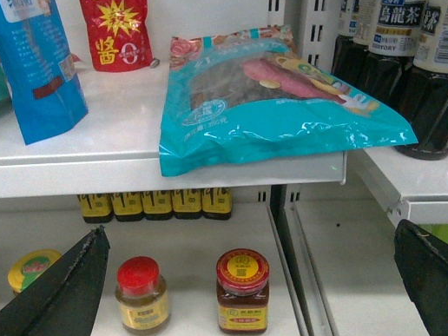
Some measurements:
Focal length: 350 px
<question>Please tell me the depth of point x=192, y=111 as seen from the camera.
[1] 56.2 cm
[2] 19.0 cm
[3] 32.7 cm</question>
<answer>[3] 32.7 cm</answer>
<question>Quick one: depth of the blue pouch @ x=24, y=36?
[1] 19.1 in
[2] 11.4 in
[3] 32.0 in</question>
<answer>[2] 11.4 in</answer>
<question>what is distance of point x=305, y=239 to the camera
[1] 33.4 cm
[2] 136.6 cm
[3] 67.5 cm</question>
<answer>[3] 67.5 cm</answer>
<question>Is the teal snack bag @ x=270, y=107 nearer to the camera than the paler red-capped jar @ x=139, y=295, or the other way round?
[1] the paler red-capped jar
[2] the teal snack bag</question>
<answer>[2] the teal snack bag</answer>
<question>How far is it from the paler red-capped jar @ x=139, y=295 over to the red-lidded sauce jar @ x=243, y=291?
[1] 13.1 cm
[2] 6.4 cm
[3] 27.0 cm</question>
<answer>[1] 13.1 cm</answer>
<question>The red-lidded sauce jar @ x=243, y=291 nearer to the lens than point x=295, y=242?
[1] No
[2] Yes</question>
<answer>[2] Yes</answer>
